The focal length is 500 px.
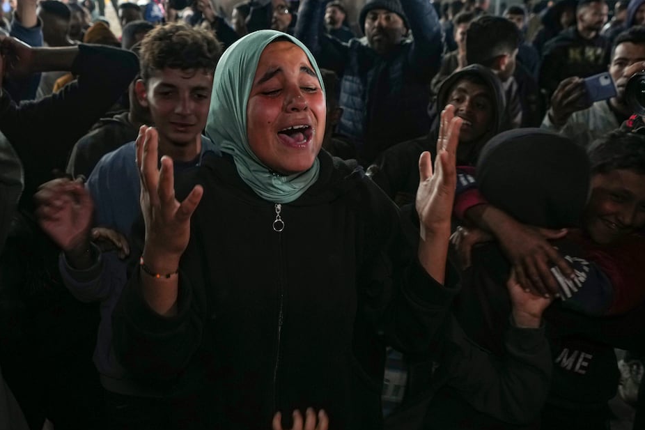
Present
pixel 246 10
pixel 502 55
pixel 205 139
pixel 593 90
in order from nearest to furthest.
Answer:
1. pixel 205 139
2. pixel 593 90
3. pixel 502 55
4. pixel 246 10

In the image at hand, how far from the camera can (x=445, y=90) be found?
2.62 meters

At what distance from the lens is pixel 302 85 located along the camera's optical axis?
1.37 metres

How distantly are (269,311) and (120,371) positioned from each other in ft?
2.57

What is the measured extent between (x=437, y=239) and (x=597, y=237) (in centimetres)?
76

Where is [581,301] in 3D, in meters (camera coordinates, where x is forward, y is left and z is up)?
(1.62, -0.79, -0.26)

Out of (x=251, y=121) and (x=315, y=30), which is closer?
(x=251, y=121)

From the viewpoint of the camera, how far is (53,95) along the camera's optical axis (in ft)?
7.63

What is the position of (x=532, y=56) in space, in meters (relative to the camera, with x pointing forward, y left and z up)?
(5.59, -2.31, 1.78)

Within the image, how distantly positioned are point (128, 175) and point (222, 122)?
0.60 meters

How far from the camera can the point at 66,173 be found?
7.78 feet

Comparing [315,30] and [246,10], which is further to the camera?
[246,10]

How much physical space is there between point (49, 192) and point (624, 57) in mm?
3197

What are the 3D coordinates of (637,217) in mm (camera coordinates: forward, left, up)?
(1784, -1062, 1)

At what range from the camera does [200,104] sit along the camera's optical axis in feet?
6.73

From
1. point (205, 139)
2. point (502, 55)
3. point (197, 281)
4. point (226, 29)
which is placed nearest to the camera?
point (197, 281)

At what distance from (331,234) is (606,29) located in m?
7.20

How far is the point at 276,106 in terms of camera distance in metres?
1.33

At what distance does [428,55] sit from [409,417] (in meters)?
2.42

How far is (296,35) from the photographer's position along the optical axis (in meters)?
4.10

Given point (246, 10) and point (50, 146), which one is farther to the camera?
point (246, 10)

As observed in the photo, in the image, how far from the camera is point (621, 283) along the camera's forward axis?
1.64m

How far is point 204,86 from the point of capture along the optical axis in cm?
205
